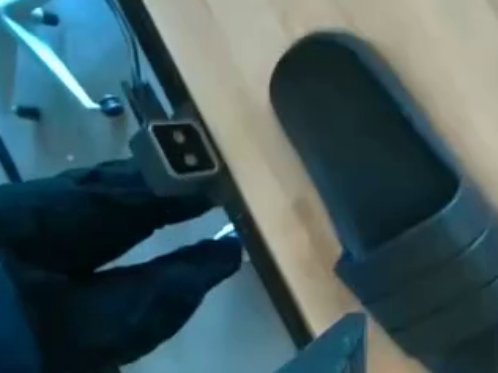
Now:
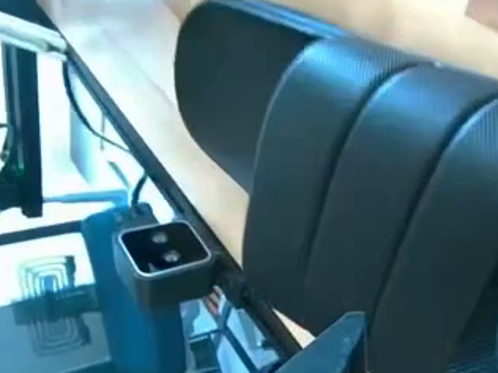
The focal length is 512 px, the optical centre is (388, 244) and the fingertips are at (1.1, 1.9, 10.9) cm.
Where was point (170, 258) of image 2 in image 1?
[189, 162]
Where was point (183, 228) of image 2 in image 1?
[194, 132]
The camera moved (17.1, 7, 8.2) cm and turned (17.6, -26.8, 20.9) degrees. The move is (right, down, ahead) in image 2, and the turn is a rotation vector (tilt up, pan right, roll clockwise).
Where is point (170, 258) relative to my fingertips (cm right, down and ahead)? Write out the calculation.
In image 1: (189, 162)
Lens distortion: small
Corrected for the turn = (189, 162) rotated by (-17.6, 26.8, -20.9) degrees = (447, 350)
Shift in x = 447 - 170 = 277 px
Pixels from centre = 447 - 388 = 59 px
Depth = (focal length * move right - pixels from centre * move ahead) / shift = (512 * 17.1 - 59 * 8.2) / 277 = (8755.2 - 483.8) / 277 = 8271.4 / 277 = 29.9 cm
Right of the camera = (x - centre x) * depth / focal length = (170 - 388) * 29.9 / 512 = -12.7 cm
Down from the camera = (y - centre y) * depth / focal length = (258 - 244) * 29.9 / 512 = 0.8 cm
Offset = (right, down, depth) - fingertips = (-12.7, 0.8, 29.9) - (1.1, 1.9, 10.9) = (-13.8, -1.1, 19.0) cm
Between the fingers? no
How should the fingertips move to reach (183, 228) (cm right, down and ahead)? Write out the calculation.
In image 1: (194, 132)
Lens distortion: small
Corrected for the turn = (194, 132) rotated by (-17.6, 26.8, -20.9) degrees = (442, 321)
Shift in x = 442 - 183 = 259 px
Pixels from centre = 442 - 388 = 54 px
Depth = (focal length * move right - pixels from centre * move ahead) / shift = (512 * 17.1 - 54 * 8.2) / 259 = (8755.2 - 442.8) / 259 = 8312.4 / 259 = 32.1 cm
Right of the camera = (x - centre x) * depth / focal length = (183 - 388) * 32.1 / 512 = -12.9 cm
Down from the camera = (y - centre y) * depth / focal length = (228 - 244) * 32.1 / 512 = -1.0 cm
Offset = (right, down, depth) - fingertips = (-12.9, -1.0, 32.1) - (1.1, 1.9, 10.9) = (-14.0, -2.9, 21.2) cm
Between the fingers? no
